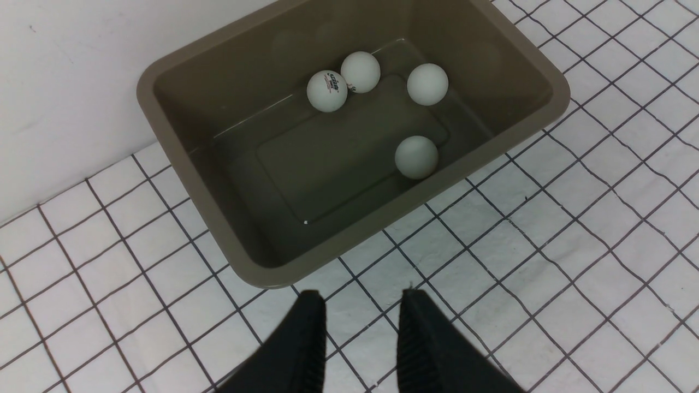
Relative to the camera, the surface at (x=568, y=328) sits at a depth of 41.2cm.
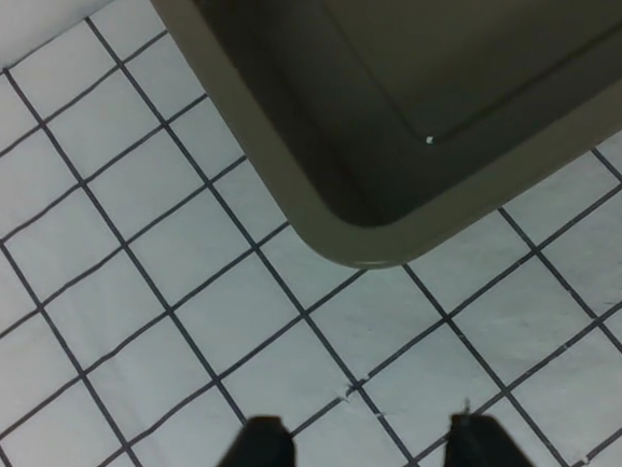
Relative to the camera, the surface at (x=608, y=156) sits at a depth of 41.7cm.
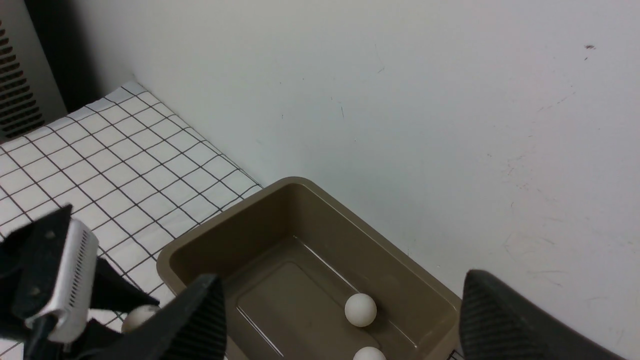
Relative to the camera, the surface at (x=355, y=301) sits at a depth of 56.2cm.
